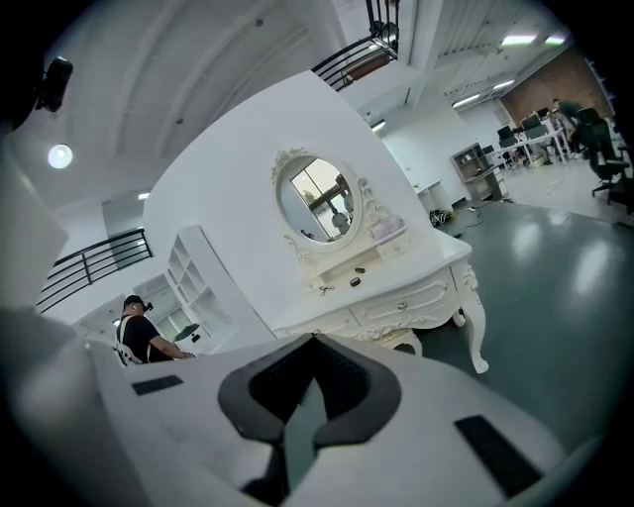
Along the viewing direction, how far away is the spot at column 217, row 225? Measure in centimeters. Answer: about 120.5 cm
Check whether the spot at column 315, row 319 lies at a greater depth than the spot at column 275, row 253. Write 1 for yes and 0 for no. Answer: 0
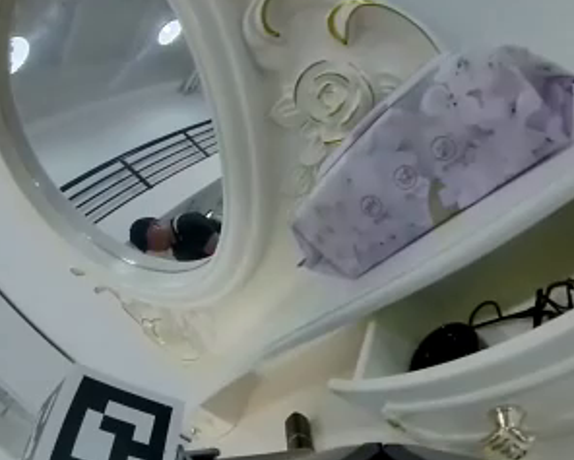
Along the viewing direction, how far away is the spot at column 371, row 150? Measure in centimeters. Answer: about 13.9 cm
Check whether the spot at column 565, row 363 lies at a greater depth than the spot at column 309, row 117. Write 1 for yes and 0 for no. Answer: 0
